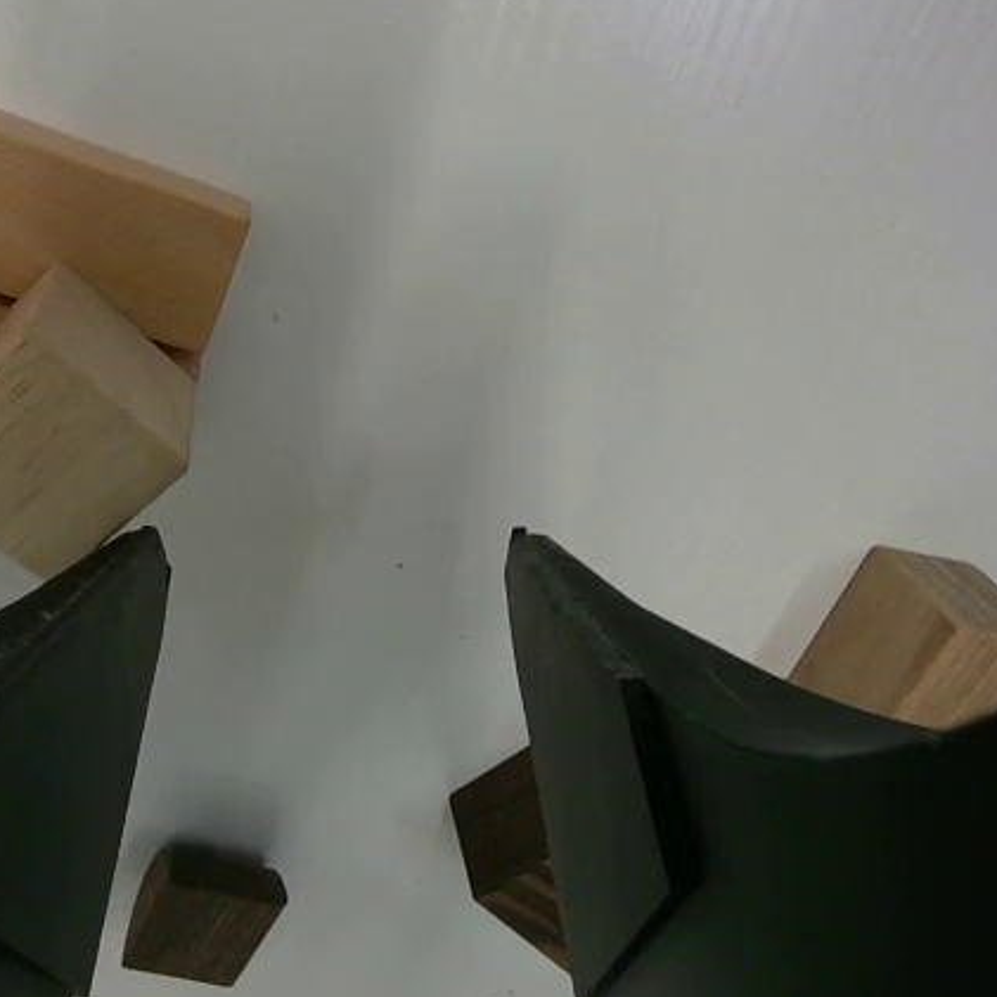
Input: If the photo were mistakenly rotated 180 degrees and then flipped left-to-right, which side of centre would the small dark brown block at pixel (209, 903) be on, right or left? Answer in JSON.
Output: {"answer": "left"}
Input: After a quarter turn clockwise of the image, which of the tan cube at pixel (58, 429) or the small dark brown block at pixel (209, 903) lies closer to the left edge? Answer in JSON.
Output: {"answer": "the small dark brown block"}
